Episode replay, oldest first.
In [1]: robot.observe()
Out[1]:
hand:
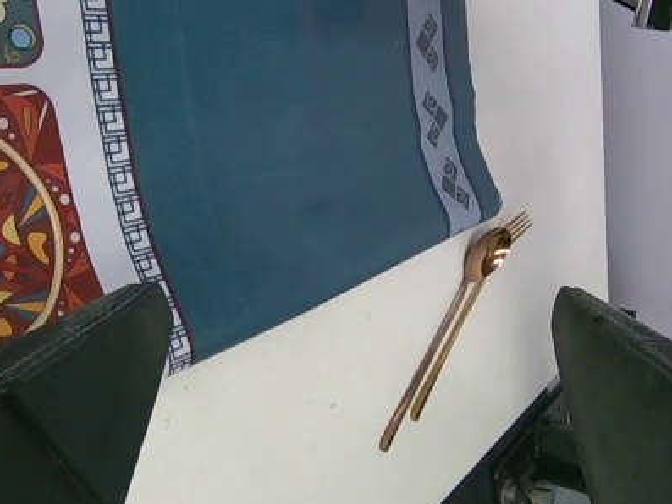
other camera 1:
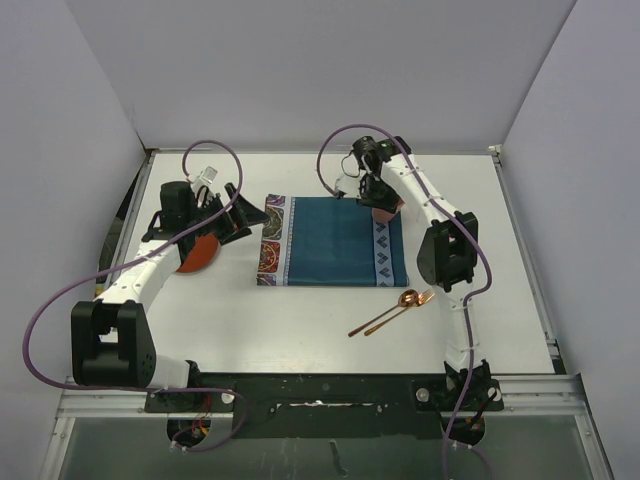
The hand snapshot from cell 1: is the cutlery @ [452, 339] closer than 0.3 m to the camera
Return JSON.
{"result": false}
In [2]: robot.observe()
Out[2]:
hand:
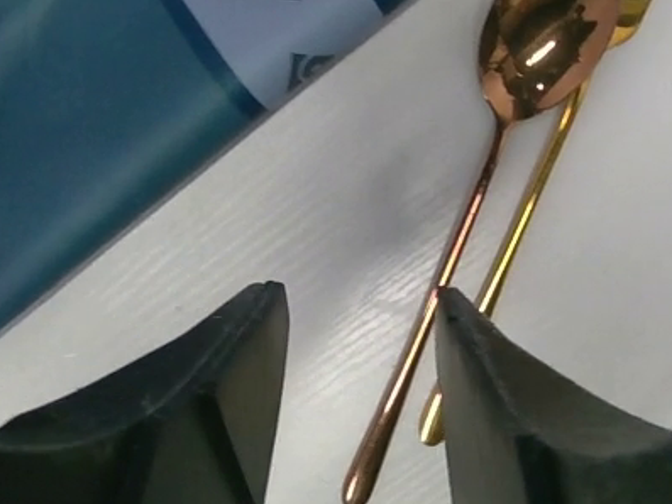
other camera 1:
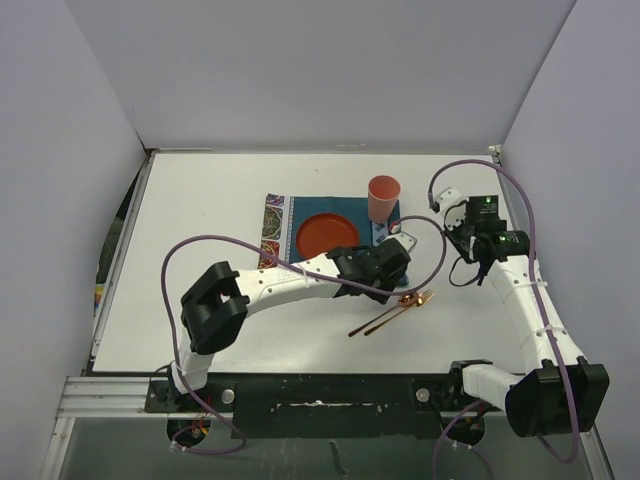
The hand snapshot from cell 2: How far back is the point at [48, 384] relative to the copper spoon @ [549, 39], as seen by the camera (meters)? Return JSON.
{"result_m": 0.057}
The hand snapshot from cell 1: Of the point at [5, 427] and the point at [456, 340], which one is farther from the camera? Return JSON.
{"result": "point at [456, 340]"}
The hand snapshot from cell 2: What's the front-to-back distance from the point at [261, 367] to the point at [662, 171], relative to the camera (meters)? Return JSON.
{"result_m": 0.101}
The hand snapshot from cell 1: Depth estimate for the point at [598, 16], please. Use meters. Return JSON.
{"result_m": 0.735}
